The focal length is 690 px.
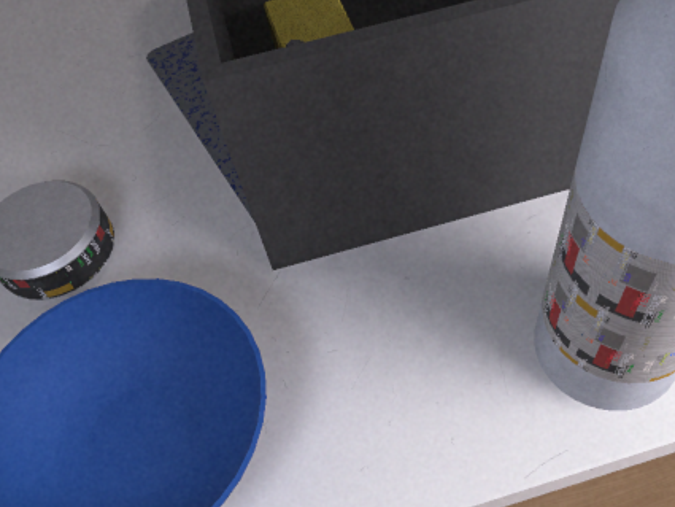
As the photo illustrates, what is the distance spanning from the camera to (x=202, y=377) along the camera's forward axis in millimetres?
432

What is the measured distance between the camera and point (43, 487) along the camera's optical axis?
39.8 cm

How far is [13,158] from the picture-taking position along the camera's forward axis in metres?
0.575

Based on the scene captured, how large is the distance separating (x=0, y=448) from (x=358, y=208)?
9.97 inches

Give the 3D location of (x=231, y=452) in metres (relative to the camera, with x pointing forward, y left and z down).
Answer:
(0.393, 0.061, 0.114)

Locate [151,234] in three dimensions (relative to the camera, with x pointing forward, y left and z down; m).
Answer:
(0.512, 0.136, -0.013)

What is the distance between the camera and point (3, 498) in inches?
14.93

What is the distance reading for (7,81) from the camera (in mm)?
632

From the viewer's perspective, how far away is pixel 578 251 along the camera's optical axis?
310 mm

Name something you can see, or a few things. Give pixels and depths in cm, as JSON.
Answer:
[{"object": "can", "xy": [46, 240], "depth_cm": 47.4}, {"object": "bowl", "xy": [111, 426], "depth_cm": 42.5}]

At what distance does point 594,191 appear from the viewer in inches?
10.90

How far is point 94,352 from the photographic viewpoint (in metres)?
0.439
